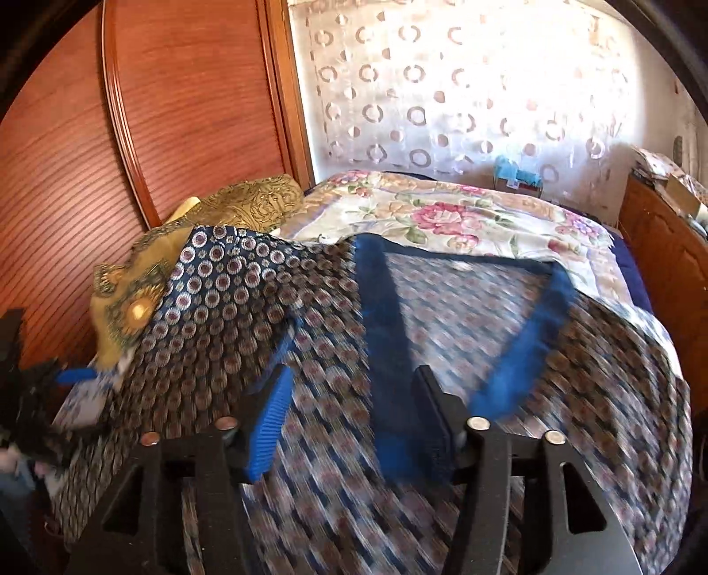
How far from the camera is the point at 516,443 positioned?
0.066 m

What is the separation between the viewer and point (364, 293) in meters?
0.236

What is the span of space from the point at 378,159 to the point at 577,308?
6.300 feet

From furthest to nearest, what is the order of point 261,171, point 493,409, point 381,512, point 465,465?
point 261,171 > point 493,409 > point 381,512 > point 465,465

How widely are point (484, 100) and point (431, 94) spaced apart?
1.123 feet

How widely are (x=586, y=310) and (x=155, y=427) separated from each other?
14.84 inches

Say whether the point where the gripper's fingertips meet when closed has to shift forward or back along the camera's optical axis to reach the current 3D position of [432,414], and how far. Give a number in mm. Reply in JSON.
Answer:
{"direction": "back", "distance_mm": 46}

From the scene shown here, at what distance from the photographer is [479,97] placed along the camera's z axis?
47.16 inches

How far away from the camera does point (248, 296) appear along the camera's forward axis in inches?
9.69

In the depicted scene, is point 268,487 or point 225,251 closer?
point 268,487

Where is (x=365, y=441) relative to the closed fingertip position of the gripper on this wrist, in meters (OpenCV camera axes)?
(0.008, 0.044, 0.016)

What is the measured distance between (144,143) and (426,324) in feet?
2.824

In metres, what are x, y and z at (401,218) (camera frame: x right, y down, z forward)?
(0.165, -0.273, 0.856)

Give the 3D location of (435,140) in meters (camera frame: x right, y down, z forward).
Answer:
(0.559, -1.073, 1.529)

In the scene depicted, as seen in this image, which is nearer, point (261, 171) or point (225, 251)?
point (225, 251)

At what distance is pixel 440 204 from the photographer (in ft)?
3.034

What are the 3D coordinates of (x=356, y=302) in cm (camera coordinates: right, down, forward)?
(0.5, 0.0, 22.9)

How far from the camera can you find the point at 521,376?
165 millimetres

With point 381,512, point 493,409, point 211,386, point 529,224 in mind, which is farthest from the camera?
point 529,224

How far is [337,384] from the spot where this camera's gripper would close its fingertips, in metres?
0.053

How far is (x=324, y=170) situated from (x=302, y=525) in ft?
7.544

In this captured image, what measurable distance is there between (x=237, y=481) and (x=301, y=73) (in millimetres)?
2357

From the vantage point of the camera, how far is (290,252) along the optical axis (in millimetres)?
275

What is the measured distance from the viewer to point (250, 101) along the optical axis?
806mm

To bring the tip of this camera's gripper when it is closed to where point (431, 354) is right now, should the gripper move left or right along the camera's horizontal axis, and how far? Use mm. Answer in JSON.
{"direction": "right", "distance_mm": 57}

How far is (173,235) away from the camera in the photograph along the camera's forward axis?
282 millimetres

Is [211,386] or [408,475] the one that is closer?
[408,475]
